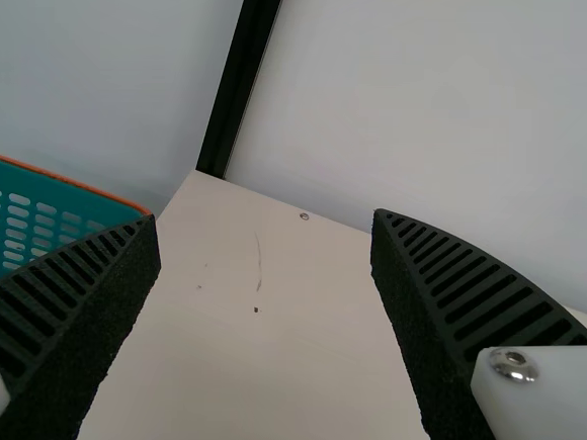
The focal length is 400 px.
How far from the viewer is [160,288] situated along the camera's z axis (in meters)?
0.358

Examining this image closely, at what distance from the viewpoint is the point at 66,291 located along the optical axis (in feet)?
0.294

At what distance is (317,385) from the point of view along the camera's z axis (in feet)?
1.121

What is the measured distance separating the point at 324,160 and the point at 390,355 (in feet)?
0.964

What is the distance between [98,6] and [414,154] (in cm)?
46.2

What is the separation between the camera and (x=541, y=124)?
542 millimetres

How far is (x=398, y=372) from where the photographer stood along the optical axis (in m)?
0.390

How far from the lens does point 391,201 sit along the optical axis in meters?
0.613

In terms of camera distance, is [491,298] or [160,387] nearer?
[491,298]

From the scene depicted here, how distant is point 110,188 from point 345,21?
430mm

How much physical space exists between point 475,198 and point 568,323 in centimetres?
57.6

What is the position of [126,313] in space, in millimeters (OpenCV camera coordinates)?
(-47, 26, 110)

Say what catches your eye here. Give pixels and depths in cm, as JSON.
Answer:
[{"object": "teal basket", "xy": [82, 191], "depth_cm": 48.2}]

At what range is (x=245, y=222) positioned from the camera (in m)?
0.486

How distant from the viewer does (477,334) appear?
0.259ft

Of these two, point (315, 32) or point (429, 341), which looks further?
point (315, 32)

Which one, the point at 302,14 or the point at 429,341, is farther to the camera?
the point at 302,14

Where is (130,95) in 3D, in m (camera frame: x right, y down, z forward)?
(-0.227, -0.173, 0.545)
